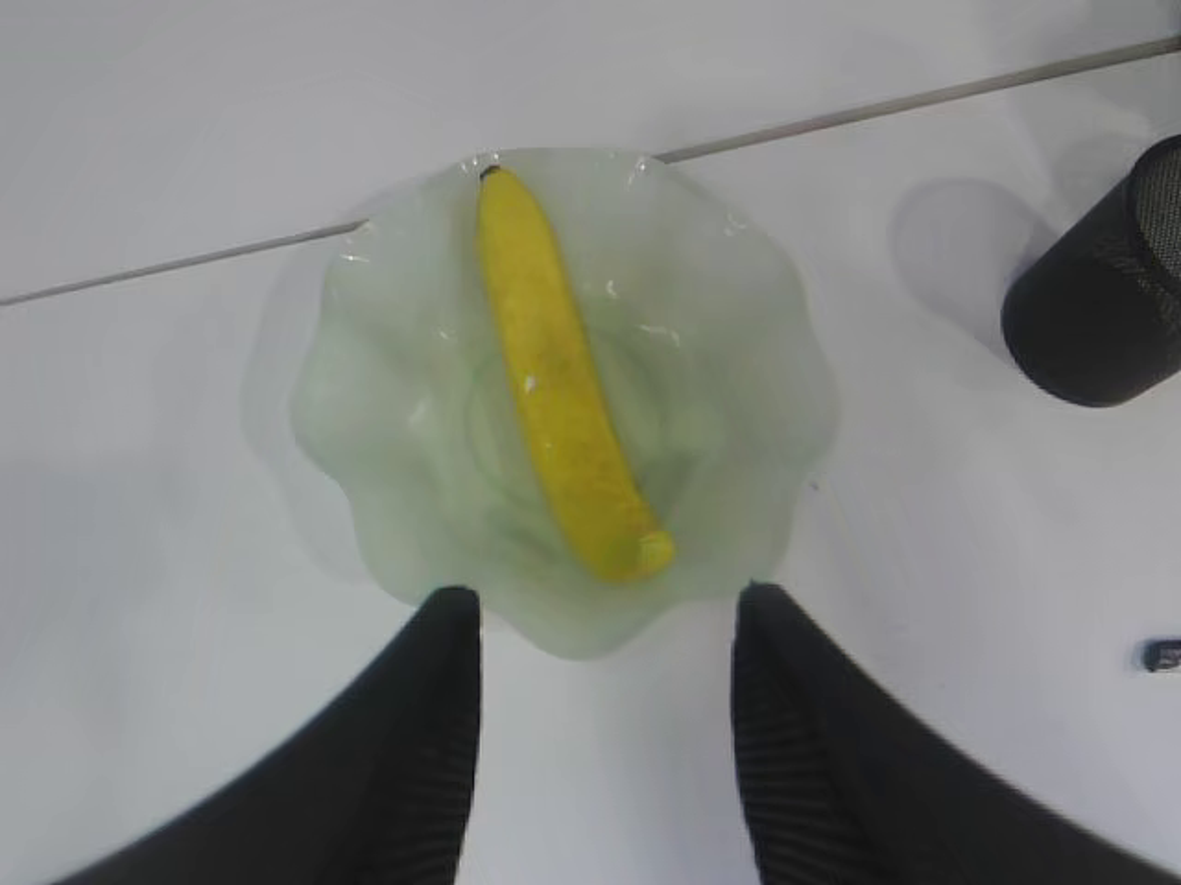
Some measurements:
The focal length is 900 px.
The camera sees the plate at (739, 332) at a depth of 41.0 cm.
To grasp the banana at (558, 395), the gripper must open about 3.7 cm.
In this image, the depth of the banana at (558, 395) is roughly 38.2 cm.
